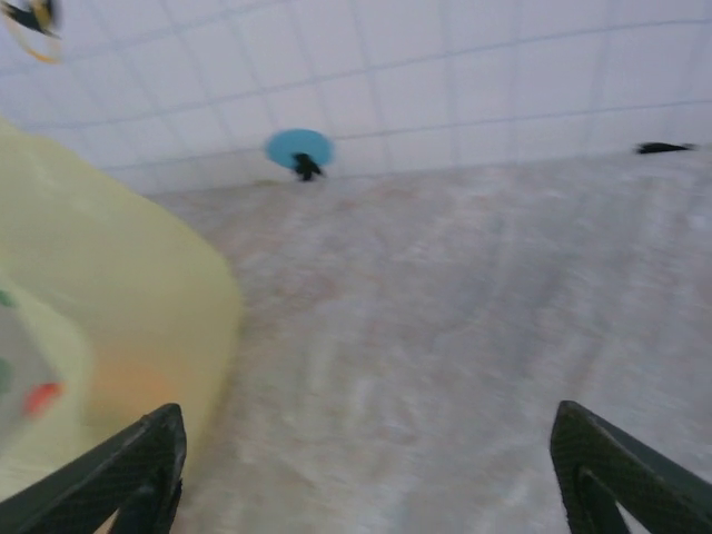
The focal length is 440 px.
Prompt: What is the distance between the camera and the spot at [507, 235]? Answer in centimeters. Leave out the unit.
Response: 39.7

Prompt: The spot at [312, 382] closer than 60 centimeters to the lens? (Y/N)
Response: Y

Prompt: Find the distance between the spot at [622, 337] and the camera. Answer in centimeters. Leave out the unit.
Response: 30.9

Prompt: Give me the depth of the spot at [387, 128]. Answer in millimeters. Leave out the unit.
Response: 480

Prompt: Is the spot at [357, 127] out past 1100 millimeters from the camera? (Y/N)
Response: N

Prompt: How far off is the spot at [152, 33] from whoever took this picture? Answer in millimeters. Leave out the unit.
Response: 447

